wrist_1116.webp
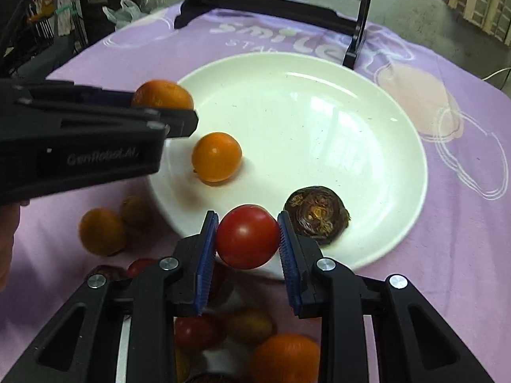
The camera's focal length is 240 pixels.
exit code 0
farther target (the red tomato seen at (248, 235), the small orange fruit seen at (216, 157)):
small orange fruit
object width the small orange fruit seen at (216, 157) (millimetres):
40
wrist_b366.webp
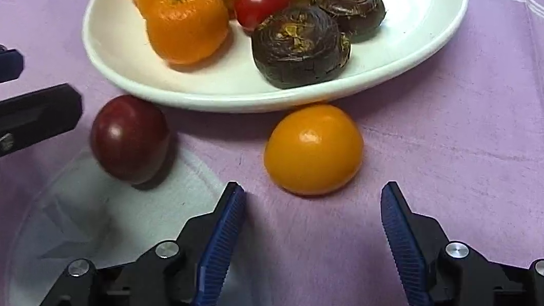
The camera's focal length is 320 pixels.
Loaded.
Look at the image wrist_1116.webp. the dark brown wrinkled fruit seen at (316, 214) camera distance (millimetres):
151
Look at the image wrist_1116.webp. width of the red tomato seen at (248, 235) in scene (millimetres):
30
